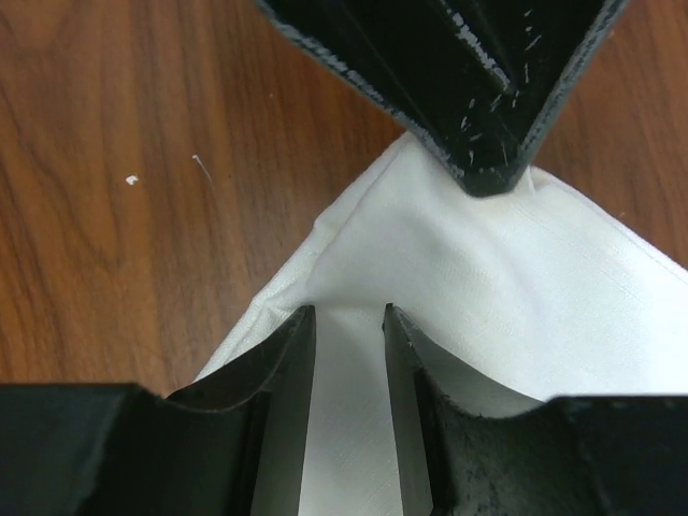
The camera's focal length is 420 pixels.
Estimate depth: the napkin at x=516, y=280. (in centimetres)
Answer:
About 15.4 centimeters
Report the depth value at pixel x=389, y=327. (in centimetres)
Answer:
About 13.6 centimeters
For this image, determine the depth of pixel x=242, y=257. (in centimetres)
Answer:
About 15.7 centimeters
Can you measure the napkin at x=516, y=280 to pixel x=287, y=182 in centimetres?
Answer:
About 9.1 centimeters
